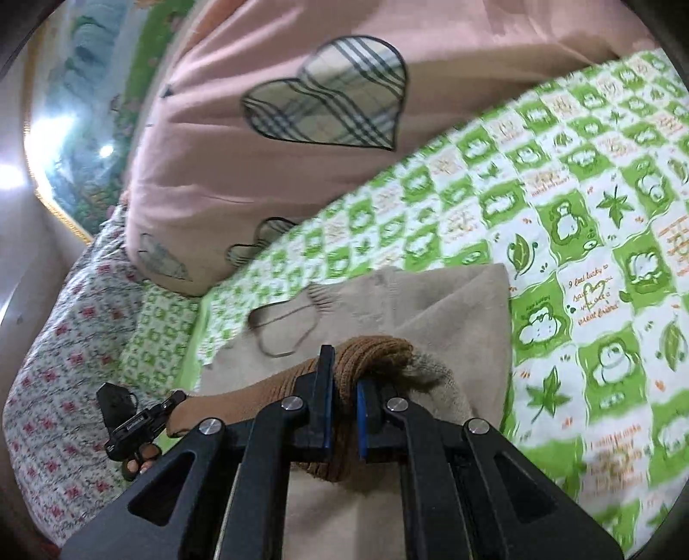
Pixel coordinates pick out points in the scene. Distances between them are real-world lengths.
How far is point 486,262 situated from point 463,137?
0.172m

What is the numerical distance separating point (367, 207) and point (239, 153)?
21.0cm

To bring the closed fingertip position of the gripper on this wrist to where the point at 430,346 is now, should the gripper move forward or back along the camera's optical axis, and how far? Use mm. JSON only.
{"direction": "forward", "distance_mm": 31}

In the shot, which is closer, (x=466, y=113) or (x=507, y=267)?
(x=507, y=267)

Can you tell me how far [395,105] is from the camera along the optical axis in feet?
0.874

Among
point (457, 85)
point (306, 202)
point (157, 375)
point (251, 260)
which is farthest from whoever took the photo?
point (157, 375)

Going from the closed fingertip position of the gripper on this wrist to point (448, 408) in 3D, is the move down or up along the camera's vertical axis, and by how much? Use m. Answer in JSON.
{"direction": "down", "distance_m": 0.023}

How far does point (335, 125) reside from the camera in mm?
301

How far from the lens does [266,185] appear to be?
0.381 meters

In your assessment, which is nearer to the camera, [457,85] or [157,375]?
[457,85]

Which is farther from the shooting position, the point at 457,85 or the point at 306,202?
the point at 306,202

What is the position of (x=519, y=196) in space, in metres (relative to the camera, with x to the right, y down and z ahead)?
(0.133, -0.065, 0.159)

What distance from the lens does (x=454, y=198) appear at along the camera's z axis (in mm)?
230

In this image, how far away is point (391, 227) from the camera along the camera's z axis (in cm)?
28.7

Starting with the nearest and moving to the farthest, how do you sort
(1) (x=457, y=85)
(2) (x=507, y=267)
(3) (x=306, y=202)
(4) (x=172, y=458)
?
1. (4) (x=172, y=458)
2. (2) (x=507, y=267)
3. (1) (x=457, y=85)
4. (3) (x=306, y=202)

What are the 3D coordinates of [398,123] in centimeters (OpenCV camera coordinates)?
(7.0, -20.1, 28.5)

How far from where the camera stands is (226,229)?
1.530 ft

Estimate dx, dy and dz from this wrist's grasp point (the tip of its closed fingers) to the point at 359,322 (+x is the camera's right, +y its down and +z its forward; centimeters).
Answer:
(1.4, -0.1, 11.6)

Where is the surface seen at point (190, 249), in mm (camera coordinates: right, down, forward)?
(-352, -80, 537)

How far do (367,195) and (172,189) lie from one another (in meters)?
0.359

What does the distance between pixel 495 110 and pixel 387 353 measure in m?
0.298

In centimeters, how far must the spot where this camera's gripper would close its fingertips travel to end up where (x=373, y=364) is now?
2.9

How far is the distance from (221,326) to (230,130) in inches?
15.70

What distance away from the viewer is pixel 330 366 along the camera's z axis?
4.01 inches

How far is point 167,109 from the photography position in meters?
0.295

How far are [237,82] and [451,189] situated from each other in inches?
12.05

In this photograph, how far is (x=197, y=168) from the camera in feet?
1.179
